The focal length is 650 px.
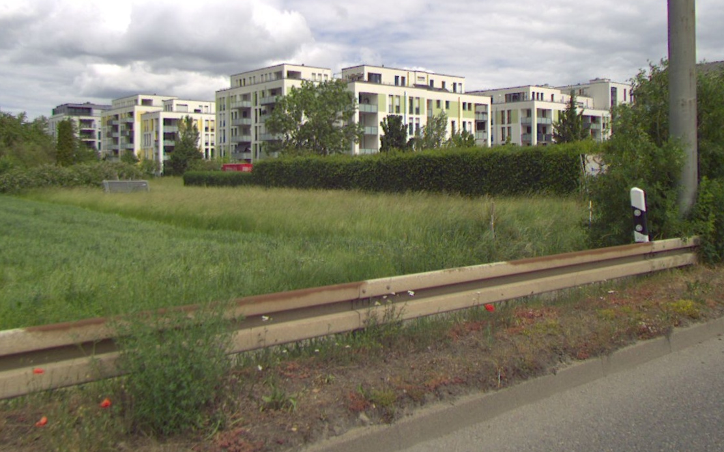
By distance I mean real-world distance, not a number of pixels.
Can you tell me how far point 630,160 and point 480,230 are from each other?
29.0 feet

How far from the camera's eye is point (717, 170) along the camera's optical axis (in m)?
8.26

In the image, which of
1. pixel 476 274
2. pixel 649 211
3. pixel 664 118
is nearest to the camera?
pixel 649 211

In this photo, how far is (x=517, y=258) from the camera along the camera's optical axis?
15888mm

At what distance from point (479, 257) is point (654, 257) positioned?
8.30 m

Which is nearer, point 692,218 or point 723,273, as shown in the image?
point 723,273

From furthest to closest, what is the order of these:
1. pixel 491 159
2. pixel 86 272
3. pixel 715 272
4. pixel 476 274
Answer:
1. pixel 491 159
2. pixel 476 274
3. pixel 86 272
4. pixel 715 272

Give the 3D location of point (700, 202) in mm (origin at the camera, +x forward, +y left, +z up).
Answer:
(7745, -3942, 274)

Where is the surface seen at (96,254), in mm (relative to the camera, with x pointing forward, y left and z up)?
(15876, 6575, -693)

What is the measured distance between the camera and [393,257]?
14209mm

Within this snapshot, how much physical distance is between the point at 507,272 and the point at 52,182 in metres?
51.0

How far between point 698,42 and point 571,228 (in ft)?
39.2

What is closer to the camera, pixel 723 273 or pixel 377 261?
pixel 723 273

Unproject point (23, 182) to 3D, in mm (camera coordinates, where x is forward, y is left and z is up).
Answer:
(54568, 29245, 3590)

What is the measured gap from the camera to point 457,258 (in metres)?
15.0

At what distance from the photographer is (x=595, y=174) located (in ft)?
26.9

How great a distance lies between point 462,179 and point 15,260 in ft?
107

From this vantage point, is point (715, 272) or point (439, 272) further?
point (439, 272)

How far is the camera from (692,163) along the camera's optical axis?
774cm

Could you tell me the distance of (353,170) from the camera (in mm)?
51714

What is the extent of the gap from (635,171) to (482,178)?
117 ft

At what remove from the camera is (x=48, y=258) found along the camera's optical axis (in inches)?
578

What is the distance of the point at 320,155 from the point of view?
56868 millimetres
